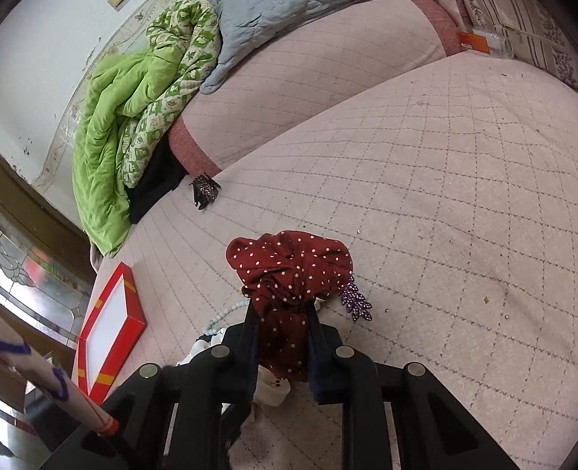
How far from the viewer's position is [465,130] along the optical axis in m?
0.198

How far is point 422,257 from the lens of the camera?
163 mm

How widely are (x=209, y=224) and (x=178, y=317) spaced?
15.9cm

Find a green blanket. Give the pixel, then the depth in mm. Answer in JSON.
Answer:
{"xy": [128, 106], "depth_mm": 454}

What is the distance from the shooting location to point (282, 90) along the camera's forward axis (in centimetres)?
42.4

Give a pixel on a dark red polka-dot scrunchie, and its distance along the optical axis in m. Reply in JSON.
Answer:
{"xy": [294, 264], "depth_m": 0.127}

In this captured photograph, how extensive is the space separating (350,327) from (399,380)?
0.337 feet

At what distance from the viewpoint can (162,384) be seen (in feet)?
0.187

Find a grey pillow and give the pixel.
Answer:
(267,13)

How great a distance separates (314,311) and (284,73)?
0.472 meters

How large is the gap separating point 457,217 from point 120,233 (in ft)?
2.554

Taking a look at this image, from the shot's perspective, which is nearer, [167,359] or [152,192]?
[167,359]

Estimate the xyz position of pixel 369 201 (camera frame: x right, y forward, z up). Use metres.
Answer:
(0.079, 0.224, 0.033)

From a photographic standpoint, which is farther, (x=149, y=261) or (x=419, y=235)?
(x=149, y=261)

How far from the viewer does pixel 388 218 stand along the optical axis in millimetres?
201

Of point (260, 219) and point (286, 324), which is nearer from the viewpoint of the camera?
point (286, 324)

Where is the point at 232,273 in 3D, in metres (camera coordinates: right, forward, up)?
(-0.066, 0.269, -0.044)

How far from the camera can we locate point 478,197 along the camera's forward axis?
0.510 ft

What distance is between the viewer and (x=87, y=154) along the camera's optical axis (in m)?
0.492

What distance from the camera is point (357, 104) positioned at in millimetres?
365
